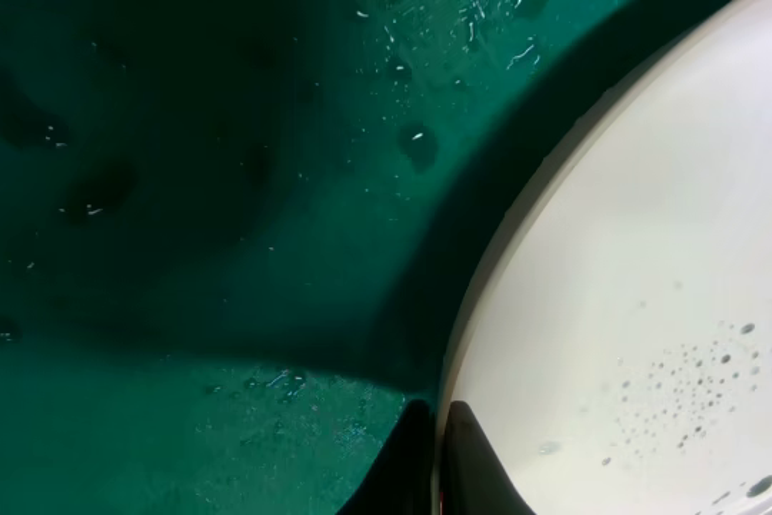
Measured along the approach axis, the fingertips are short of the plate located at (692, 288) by 4 cm.
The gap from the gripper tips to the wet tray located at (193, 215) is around 6 cm.
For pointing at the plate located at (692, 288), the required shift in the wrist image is up.
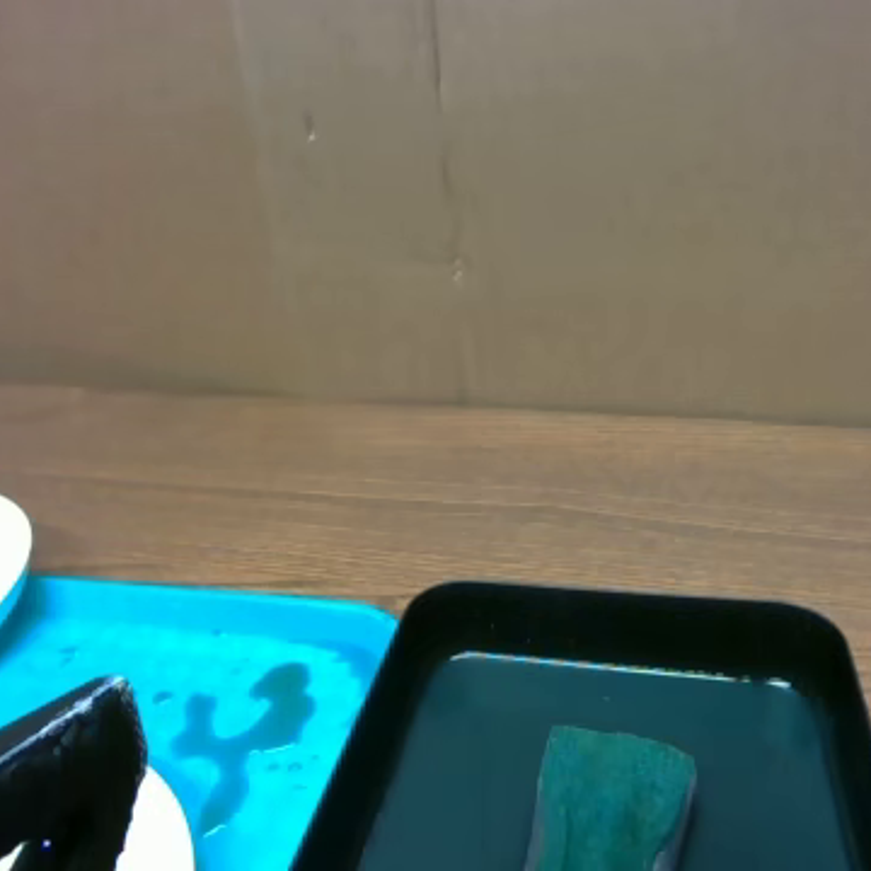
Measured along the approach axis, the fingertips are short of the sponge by 12 cm.
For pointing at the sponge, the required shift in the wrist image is down.
